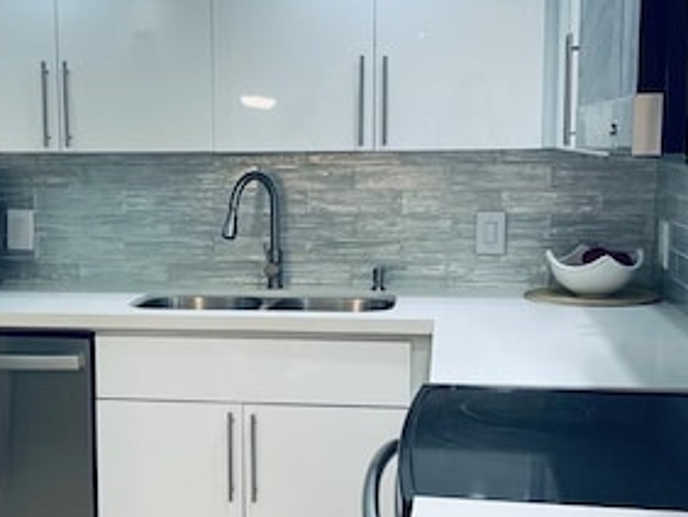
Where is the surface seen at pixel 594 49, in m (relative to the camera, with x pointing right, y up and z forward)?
(0.45, 0.37, 2.07)

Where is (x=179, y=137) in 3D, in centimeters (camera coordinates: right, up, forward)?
(-47, 34, 316)

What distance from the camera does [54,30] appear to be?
315 centimetres

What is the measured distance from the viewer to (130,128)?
316 cm

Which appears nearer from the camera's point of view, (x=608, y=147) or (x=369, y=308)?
(x=608, y=147)

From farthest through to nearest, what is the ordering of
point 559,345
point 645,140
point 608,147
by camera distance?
point 559,345 → point 608,147 → point 645,140

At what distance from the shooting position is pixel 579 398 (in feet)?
6.45

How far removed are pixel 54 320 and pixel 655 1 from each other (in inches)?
76.5

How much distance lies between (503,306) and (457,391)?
1.21 m

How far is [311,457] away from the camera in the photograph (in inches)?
116

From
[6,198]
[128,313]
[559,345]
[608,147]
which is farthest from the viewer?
[6,198]

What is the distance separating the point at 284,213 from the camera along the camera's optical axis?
346cm

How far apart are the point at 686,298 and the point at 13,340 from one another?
69.6 inches

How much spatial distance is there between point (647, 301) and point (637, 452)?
1.48 meters

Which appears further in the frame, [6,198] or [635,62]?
[6,198]

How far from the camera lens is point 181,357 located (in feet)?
9.70

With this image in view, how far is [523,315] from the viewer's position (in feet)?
9.75

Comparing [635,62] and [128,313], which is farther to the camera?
[128,313]

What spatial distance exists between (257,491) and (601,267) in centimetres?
111

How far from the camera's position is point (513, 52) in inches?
122

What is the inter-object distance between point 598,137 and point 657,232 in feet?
4.74

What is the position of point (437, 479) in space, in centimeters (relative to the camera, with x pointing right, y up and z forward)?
(13, -30, 152)

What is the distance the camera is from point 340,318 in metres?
2.89
